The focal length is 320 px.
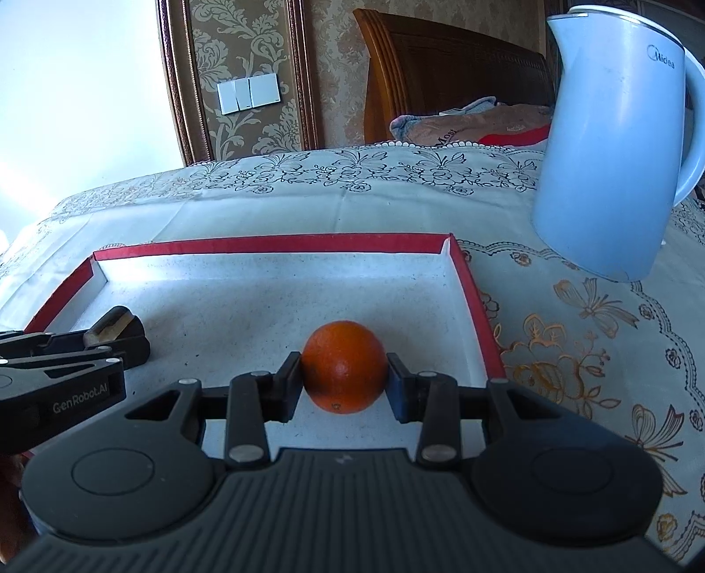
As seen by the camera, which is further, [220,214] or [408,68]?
[408,68]

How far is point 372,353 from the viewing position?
0.390 ft

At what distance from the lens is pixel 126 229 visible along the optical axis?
354mm

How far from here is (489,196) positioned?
1.102 ft

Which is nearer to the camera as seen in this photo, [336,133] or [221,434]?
[221,434]

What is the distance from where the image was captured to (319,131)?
0.98m

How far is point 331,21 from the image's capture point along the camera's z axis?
32.19 inches

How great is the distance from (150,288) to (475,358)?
0.25 metres

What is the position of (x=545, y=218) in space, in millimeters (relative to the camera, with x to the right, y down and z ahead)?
(191, -57, 259)

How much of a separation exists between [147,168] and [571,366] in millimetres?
928

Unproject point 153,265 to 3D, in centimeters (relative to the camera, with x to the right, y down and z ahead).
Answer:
(-15.8, -1.3, 24.8)

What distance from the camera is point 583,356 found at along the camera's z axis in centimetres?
15.9

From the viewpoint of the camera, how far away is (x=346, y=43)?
89.2 cm

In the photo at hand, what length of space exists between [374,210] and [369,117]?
86.3cm

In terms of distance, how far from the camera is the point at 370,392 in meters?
0.12

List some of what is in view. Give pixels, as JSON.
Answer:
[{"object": "light blue electric kettle", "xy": [613, 146]}]

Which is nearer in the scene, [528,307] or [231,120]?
[528,307]

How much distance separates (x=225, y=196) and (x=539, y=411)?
40.0 centimetres
